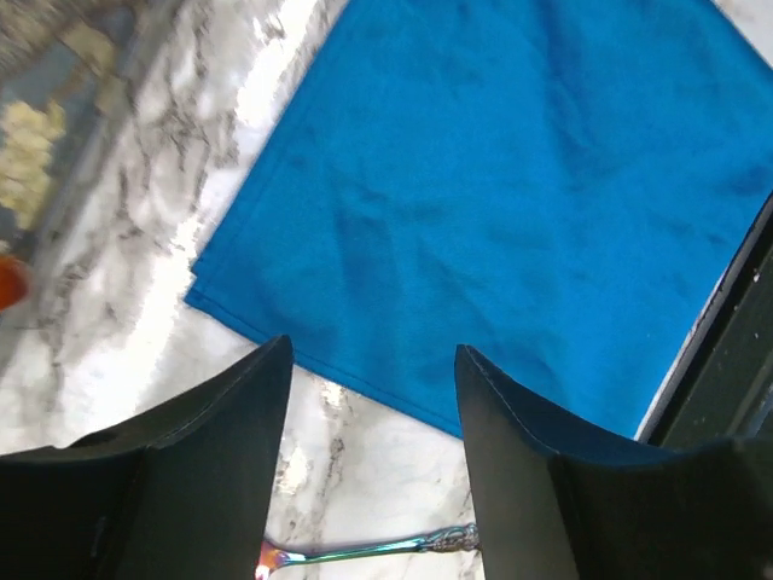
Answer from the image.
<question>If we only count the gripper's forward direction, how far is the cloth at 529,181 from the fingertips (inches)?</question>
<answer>4.2 in</answer>
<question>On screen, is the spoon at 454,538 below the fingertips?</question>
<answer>Yes</answer>
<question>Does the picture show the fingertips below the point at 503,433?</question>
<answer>No</answer>
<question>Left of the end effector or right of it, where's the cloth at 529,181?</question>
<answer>Right</answer>
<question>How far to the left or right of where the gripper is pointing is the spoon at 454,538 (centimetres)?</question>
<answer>Right: 4.2 cm</answer>
